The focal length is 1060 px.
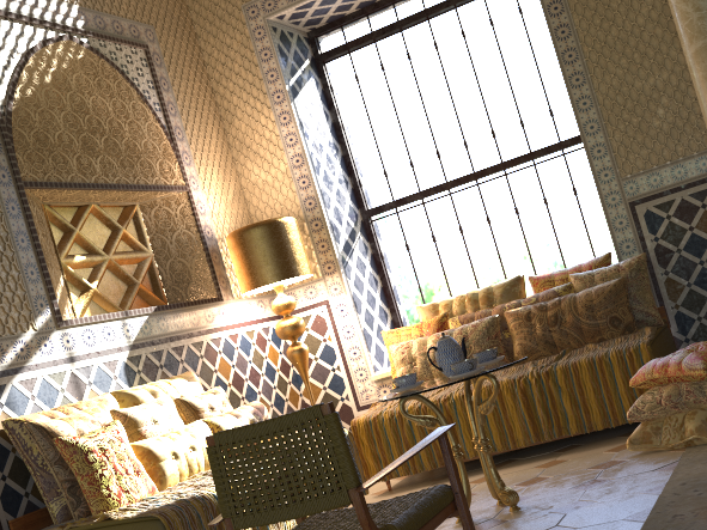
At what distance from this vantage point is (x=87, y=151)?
9365 mm

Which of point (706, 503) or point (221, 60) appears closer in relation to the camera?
point (706, 503)

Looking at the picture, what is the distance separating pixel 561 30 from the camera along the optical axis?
399 inches

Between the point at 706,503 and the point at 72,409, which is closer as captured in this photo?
the point at 706,503

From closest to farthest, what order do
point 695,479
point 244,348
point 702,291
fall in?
1. point 695,479
2. point 702,291
3. point 244,348

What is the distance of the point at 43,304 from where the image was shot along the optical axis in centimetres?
827

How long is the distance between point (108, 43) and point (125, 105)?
2.04 feet

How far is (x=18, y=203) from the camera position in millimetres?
8380

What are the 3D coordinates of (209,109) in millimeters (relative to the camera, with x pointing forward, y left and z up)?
(11522, 1536, 1661)

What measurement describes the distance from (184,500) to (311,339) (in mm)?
4510

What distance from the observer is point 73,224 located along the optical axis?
9353 millimetres

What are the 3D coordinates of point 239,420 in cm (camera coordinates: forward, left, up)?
(881, 95, -130)

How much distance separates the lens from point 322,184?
1142 centimetres

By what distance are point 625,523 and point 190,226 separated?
5.96 m

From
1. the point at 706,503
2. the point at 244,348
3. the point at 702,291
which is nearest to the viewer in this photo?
the point at 706,503

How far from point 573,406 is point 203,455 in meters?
3.12

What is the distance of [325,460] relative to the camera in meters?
4.18

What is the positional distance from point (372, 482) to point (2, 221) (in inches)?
197

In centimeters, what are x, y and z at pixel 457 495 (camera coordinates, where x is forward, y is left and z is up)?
(475, -47, -105)

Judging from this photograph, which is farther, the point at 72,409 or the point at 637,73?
the point at 637,73

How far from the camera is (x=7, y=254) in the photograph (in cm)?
811

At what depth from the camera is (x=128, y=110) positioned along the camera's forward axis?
33.2ft

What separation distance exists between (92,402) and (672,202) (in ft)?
18.0
